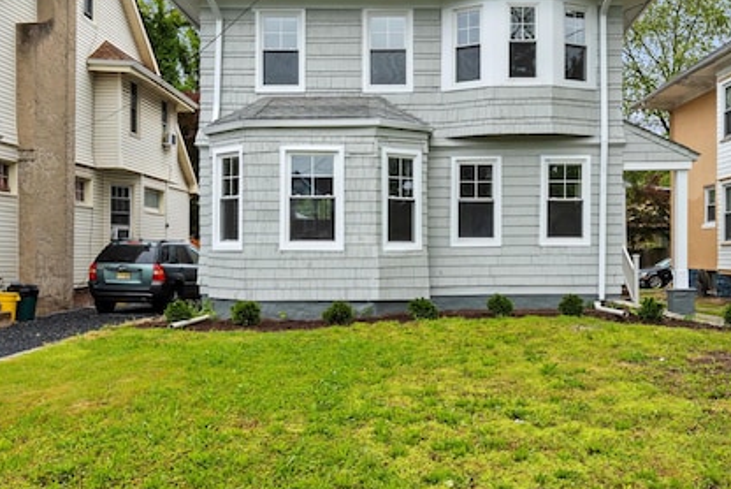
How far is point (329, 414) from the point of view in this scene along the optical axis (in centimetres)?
604

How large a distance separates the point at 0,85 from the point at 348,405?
43.3 feet

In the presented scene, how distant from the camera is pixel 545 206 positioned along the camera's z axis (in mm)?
13136

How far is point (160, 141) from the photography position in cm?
2270

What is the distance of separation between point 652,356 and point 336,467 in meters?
4.99

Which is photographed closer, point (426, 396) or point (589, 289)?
point (426, 396)

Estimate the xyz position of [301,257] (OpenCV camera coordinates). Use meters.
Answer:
(-1.09, 0.22, 12.41)

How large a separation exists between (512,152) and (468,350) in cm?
548

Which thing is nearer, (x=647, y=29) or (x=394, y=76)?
(x=394, y=76)

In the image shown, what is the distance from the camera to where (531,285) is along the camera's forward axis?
13224 mm

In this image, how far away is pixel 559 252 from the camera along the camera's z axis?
518 inches

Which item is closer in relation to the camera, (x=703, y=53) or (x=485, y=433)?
(x=485, y=433)

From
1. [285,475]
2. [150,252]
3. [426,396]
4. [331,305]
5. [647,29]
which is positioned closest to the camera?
[285,475]

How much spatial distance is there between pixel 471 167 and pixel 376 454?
29.3 ft

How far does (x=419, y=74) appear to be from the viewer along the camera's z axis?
525 inches

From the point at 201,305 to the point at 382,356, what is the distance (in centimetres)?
599

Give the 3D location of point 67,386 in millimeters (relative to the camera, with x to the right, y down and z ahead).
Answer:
(-2981, 1413, 7466)

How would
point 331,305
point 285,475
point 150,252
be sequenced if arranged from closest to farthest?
point 285,475
point 331,305
point 150,252

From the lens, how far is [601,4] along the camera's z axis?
1286cm

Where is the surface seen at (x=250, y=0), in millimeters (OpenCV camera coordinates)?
(-2172, -4623, 13443)

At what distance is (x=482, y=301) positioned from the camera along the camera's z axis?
13.3 meters

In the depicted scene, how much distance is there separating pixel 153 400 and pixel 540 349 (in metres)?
4.68

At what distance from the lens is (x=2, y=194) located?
15.9 metres
